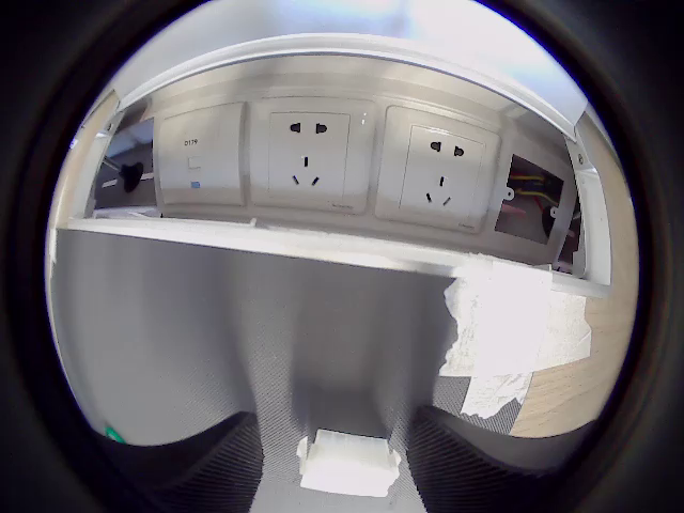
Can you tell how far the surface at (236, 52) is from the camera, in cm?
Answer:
The camera is 9.6 cm from the surface at (236, 52).
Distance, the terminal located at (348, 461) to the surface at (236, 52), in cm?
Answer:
Best guess: 17.4 cm.
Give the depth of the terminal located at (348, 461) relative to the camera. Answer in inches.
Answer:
About 2.5 in from the camera.
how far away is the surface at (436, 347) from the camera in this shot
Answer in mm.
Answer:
Depth: 79 mm.
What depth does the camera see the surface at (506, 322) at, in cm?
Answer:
It's 8.0 cm away.
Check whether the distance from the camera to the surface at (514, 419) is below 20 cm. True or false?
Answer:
True.
